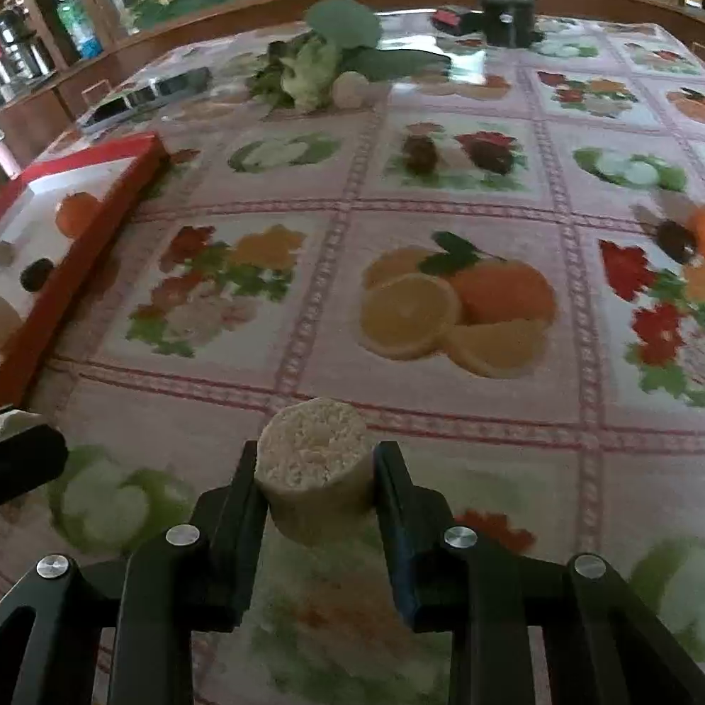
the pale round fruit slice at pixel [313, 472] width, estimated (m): 0.028
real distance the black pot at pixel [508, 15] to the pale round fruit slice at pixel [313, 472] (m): 0.476
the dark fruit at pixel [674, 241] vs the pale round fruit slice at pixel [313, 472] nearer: pale round fruit slice
